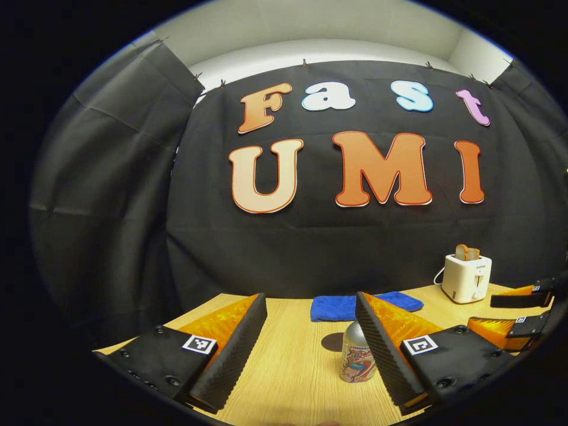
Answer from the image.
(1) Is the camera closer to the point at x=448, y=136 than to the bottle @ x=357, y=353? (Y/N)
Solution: N
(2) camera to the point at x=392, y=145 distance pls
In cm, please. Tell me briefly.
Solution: The point at x=392, y=145 sits 62.0 cm from the camera.
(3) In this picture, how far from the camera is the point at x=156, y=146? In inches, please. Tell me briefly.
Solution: From the viewpoint of this photo, the point at x=156, y=146 is 30.0 in away.
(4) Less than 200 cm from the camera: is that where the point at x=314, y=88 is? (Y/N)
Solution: Y
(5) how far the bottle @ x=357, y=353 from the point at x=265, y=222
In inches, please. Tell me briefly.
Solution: The estimated distance from the point at x=265, y=222 to the bottle @ x=357, y=353 is 22.9 in.
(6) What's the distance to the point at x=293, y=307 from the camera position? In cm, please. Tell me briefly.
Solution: The point at x=293, y=307 lies at roughly 59.1 cm from the camera.
